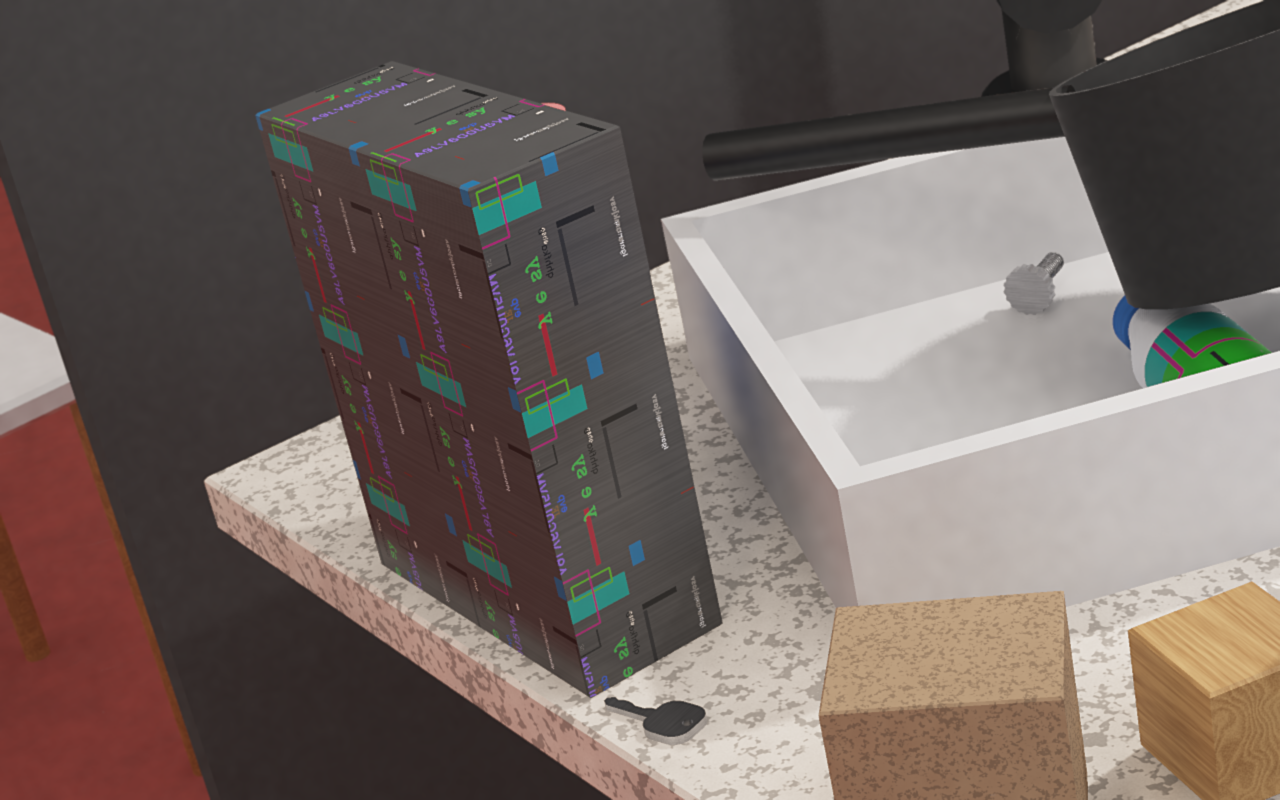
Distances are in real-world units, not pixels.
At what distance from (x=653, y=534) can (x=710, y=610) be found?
4.7 cm

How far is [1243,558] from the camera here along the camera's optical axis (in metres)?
0.863

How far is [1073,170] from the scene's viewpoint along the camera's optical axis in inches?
43.55

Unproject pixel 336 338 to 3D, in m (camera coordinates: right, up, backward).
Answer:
(-0.123, 0.025, -0.925)

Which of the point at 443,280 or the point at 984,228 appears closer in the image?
the point at 443,280

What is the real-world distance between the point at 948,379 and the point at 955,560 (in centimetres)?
21.2

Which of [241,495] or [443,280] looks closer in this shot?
[443,280]

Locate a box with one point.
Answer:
[498,363]

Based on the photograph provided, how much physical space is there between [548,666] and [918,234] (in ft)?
1.093

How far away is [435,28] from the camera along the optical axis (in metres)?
1.240

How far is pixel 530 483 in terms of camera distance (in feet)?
2.716

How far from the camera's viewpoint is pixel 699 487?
0.997m

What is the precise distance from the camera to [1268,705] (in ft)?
2.358

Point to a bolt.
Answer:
[1033,284]

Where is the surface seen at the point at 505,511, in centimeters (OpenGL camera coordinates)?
(-5.1, -4.2, -85.6)

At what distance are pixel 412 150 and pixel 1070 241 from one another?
0.421 metres

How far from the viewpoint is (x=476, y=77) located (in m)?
1.264

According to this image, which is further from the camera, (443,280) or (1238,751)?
(443,280)

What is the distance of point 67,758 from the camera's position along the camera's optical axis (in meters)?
2.373
